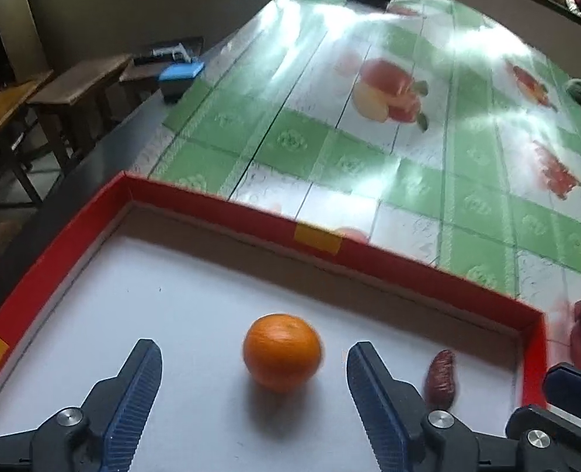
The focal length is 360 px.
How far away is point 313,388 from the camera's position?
153 millimetres

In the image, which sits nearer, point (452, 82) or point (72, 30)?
point (452, 82)

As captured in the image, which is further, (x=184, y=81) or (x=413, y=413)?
(x=184, y=81)

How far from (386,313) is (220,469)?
11.3 cm

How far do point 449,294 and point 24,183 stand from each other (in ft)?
4.620

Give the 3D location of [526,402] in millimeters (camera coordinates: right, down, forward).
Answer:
(124, 81, 140)

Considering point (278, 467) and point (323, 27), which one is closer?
point (278, 467)

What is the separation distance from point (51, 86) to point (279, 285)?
132.8cm

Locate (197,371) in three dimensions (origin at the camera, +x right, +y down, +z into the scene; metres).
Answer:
(-0.042, 0.063, 0.155)

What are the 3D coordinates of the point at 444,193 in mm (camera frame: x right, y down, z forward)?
(117, -34, 255)

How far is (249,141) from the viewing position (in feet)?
0.866

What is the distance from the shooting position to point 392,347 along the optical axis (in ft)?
0.557

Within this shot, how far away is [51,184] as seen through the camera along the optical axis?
1.300m

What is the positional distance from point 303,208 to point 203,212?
68mm

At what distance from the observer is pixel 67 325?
163 mm

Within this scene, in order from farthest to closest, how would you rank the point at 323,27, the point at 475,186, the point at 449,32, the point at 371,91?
the point at 449,32 → the point at 323,27 → the point at 371,91 → the point at 475,186

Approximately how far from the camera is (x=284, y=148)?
0.869ft

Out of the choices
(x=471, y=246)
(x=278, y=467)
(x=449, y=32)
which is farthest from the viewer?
(x=449, y=32)

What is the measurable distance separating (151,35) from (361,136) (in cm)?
146.3

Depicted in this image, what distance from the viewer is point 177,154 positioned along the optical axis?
0.822 feet

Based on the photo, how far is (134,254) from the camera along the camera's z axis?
197 mm

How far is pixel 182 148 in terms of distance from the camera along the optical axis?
0.832ft

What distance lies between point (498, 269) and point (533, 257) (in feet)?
0.130
